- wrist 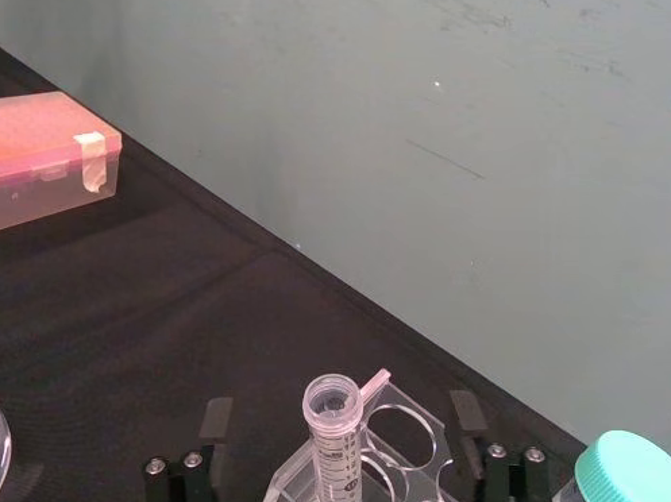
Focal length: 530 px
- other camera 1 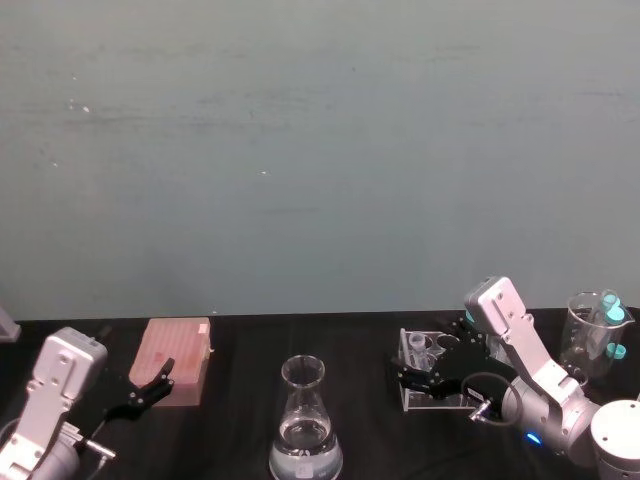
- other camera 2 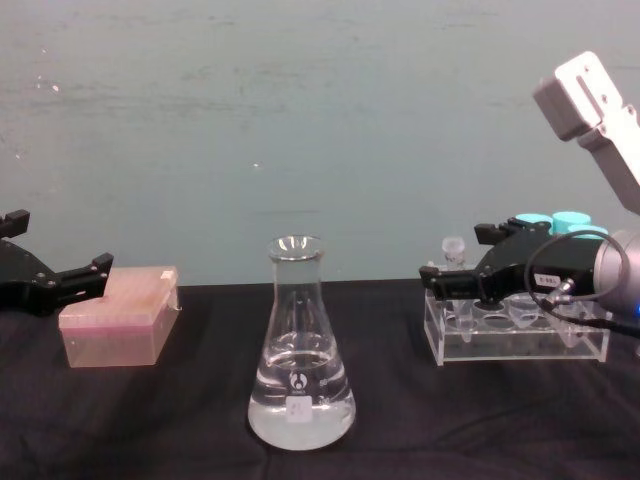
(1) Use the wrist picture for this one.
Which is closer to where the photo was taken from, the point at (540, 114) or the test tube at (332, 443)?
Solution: test tube at (332, 443)
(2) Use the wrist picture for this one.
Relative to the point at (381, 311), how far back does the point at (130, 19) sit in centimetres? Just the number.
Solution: 54.4
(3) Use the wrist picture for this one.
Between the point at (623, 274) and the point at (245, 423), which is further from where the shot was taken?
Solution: point at (623, 274)
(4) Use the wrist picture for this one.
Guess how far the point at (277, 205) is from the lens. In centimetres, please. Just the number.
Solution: 91.5
